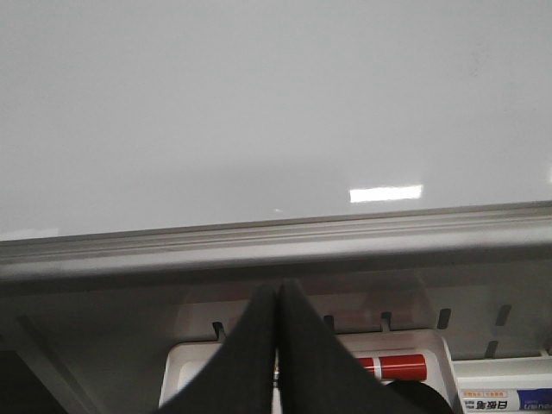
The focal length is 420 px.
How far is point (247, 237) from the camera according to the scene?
0.656ft

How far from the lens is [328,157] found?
197 mm

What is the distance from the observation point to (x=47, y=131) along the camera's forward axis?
0.674ft

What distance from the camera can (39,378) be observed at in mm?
336

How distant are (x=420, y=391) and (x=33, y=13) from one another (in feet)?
1.03

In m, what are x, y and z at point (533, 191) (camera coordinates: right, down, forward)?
(0.113, -0.003, 0.190)

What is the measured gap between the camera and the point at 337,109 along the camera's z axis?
0.640 ft

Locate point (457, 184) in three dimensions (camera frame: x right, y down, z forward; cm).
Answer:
(8.1, -0.6, 19.3)

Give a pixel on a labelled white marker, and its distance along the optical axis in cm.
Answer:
(504,401), 31.0 cm

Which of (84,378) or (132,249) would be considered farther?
(84,378)

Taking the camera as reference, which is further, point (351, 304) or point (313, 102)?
point (351, 304)

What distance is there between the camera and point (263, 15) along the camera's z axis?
195 millimetres

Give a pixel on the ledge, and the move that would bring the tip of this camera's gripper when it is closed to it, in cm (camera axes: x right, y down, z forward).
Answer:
(276, 244), offset (-0.2, -1.0, 8.1)

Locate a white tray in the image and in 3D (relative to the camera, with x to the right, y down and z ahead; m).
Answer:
(185, 372), at (-0.067, 0.125, 0.306)

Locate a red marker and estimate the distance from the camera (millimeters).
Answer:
[392, 366], 296 millimeters

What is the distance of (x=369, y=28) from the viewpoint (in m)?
0.19

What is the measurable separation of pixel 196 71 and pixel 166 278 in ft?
0.33

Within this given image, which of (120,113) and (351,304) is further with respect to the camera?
(351,304)

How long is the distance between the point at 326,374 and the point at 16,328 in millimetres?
294

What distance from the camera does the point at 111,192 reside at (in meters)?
0.20

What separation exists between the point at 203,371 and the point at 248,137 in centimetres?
13.9
